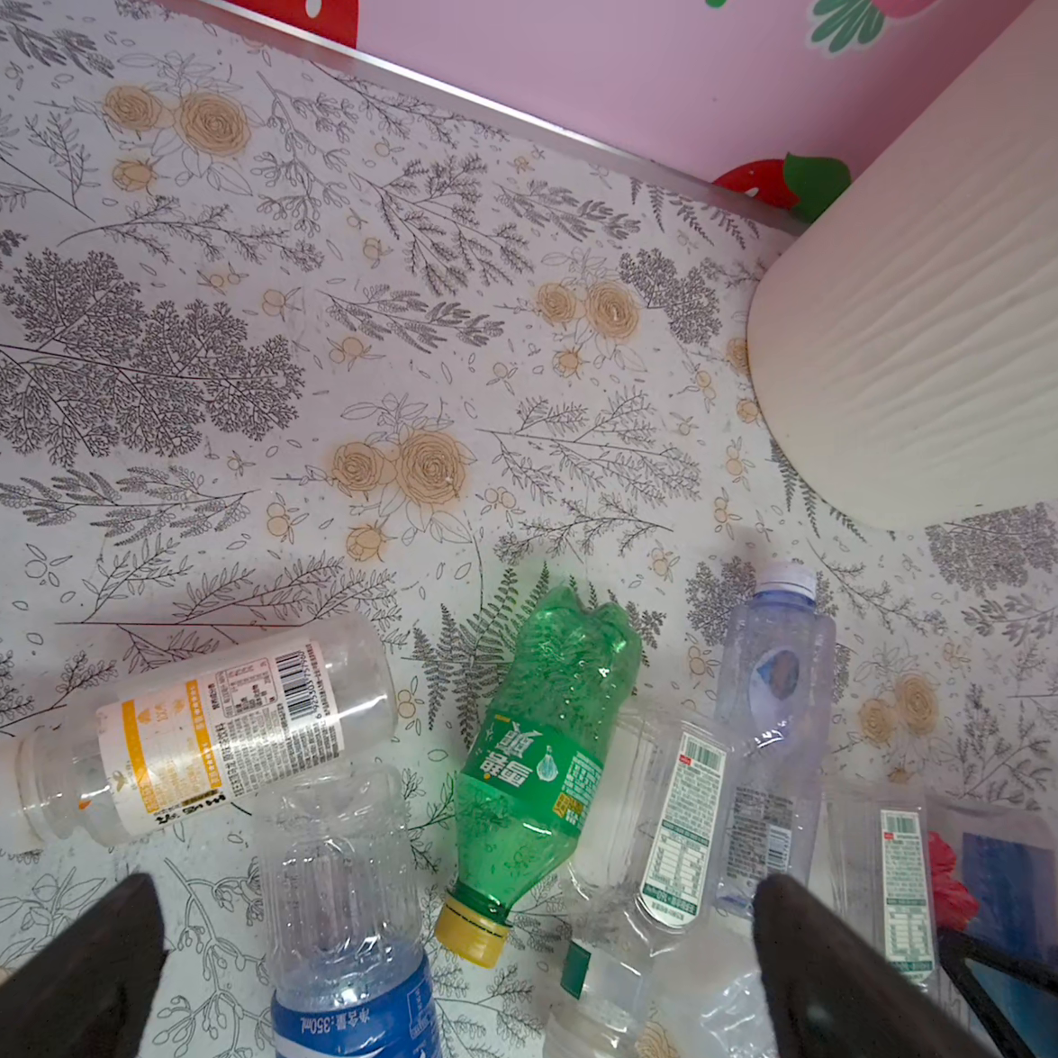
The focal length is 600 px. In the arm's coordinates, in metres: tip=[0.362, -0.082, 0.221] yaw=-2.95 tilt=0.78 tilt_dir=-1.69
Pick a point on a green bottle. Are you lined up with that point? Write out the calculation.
Green bottle: pixel (532, 769)
Where the gripper would land if lowered vertically: (341, 811)
Offset right in the picture ≈ 0.080 m
Offset up in the picture ≈ 0.013 m
Picture right, in the arm's axes = (cos(yaw), sin(yaw)) = (cos(-2.95), sin(-2.95)) = (-0.982, -0.190)
Picture up, in the arm's axes = (-sin(yaw), cos(yaw)) = (0.190, -0.982)
Move = offset right · picture right + offset up · picture up = 0.080 · (-0.982, -0.190) + 0.013 · (0.190, -0.982) = (-0.076, -0.028) m
Target = tip + move = (0.362, -0.082) + (-0.076, -0.028) = (0.286, -0.110) m
Distance to move = √((-0.076)² + (-0.028)²) = 0.081 m
Lined up (within 0.02 m)? 0.081 ≥ 0.02, so no
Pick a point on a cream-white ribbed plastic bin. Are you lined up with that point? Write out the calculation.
Cream-white ribbed plastic bin: pixel (1001, 341)
Where the gripper would land if lowered vertically: (341, 811)
Offset right in the picture ≈ 0.295 m
Offset up in the picture ≈ 0.197 m
Picture right, in the arm's axes = (cos(yaw), sin(yaw)) = (cos(-2.95), sin(-2.95)) = (-0.982, -0.190)
Picture up, in the arm's axes = (-sin(yaw), cos(yaw)) = (0.190, -0.982)
Move = offset right · picture right + offset up · picture up = 0.295 · (-0.982, -0.190) + 0.197 · (0.190, -0.982) = (-0.252, -0.250) m
Target = tip + move = (0.362, -0.082) + (-0.252, -0.250) = (0.110, -0.332) m
Distance to move = √((-0.252)² + (-0.250)²) = 0.355 m
Lined up (within 0.02 m)? 0.355 ≥ 0.02, so no
